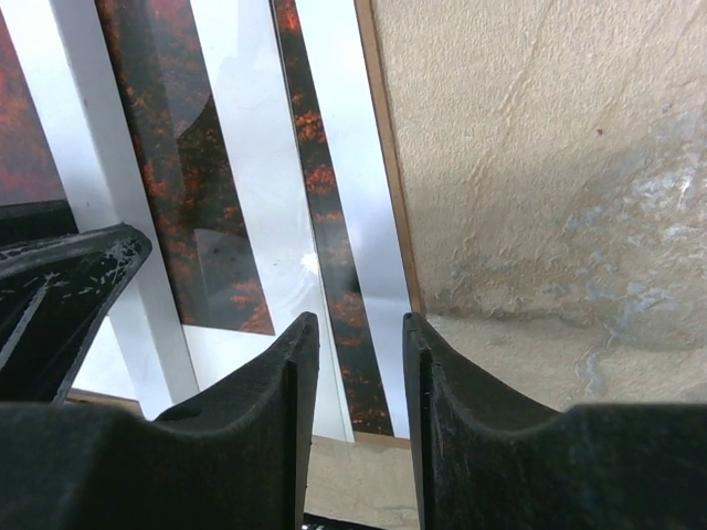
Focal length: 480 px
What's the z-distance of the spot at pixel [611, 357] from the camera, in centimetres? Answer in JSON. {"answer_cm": 13.9}
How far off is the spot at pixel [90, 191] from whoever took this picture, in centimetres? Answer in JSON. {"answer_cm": 16.4}
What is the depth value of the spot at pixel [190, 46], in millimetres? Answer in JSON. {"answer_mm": 144}
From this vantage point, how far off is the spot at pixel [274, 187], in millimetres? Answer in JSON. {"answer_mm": 155}
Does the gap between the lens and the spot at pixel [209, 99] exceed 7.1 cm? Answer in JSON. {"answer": true}
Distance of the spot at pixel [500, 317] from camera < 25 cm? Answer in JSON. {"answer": true}
